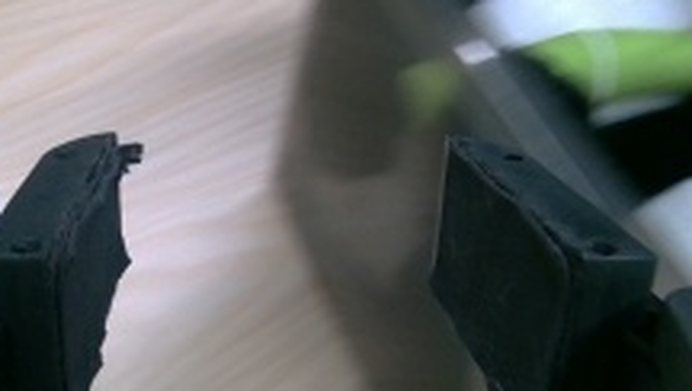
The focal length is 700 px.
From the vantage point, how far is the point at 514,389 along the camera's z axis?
0.09 metres

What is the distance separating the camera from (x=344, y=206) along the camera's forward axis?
0.777 feet

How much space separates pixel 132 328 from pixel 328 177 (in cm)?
8.2

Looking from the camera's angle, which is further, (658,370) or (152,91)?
(152,91)

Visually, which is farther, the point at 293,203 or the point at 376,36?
the point at 293,203

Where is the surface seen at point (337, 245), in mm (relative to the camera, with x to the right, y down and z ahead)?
(-4, 17, 248)

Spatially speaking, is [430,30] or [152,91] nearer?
[430,30]

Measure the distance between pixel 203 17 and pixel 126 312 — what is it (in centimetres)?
15.8

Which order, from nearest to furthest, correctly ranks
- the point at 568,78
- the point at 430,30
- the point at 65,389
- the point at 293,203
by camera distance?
the point at 65,389
the point at 430,30
the point at 568,78
the point at 293,203

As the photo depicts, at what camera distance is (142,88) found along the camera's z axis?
27.9 centimetres

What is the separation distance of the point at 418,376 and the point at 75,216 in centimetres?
17.8

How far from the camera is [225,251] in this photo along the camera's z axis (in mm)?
244

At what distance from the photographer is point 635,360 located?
7.8 centimetres

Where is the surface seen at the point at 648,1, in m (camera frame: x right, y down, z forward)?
(0.085, -0.056, 0.212)

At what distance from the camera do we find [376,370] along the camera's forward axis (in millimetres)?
235

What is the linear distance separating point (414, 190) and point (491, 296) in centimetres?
11.2

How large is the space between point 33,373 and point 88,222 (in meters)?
0.02

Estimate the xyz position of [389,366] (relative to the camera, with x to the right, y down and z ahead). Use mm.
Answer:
(13, 56, 238)

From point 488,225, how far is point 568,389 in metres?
0.02

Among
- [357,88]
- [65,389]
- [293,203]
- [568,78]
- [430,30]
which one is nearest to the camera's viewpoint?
[65,389]

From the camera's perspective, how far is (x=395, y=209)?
0.21 meters

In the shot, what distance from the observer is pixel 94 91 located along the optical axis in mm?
270

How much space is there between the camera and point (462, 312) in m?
0.10
